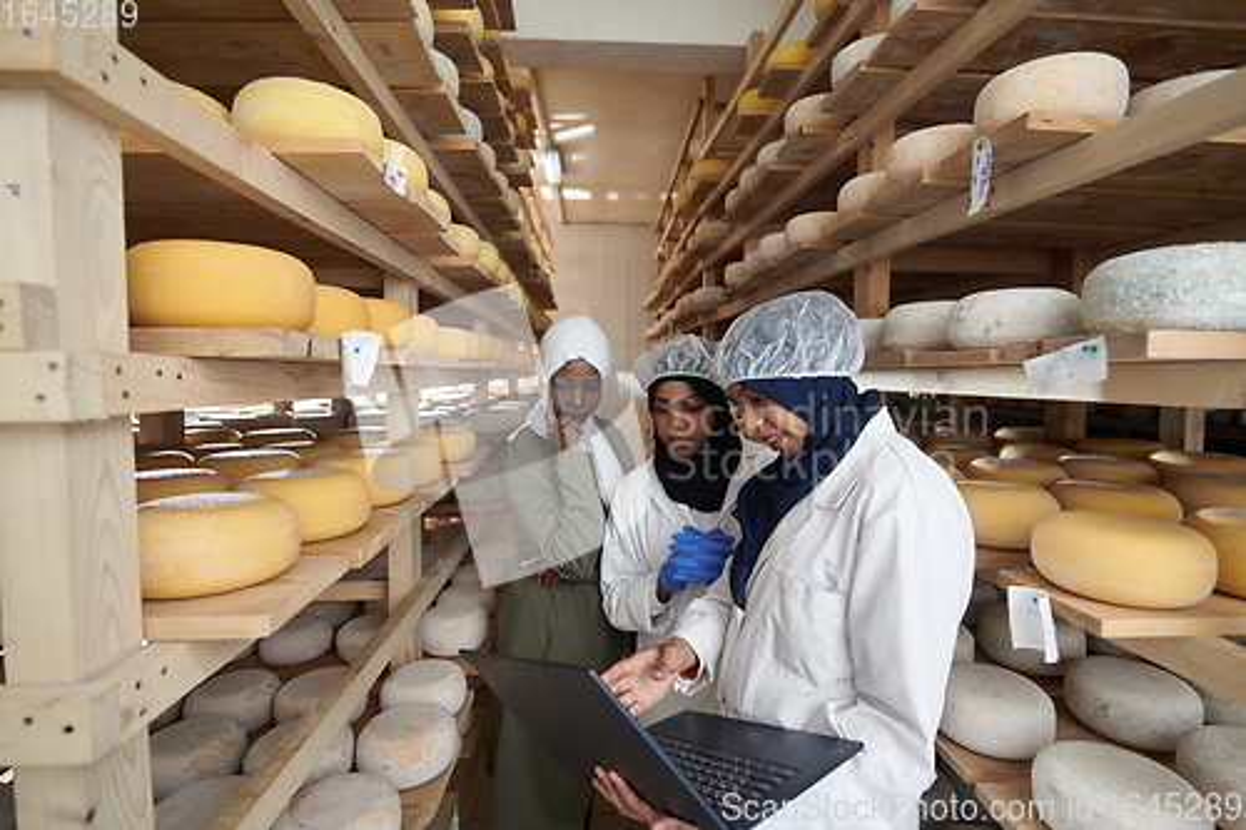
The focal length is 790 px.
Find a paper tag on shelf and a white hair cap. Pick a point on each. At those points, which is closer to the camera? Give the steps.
Paper tag on shelf: pixel (1067, 367), depth ~ 119.5 cm
White hair cap: pixel (791, 340), depth ~ 135.5 cm
Depths: 119.5 < 135.5
Answer: paper tag on shelf
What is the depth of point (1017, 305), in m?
1.388
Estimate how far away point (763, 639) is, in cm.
131.0
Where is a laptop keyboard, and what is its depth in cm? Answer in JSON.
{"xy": [723, 771], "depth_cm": 113.4}
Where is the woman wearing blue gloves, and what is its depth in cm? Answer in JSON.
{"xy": [676, 499], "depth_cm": 183.9}
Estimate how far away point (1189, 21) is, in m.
1.602
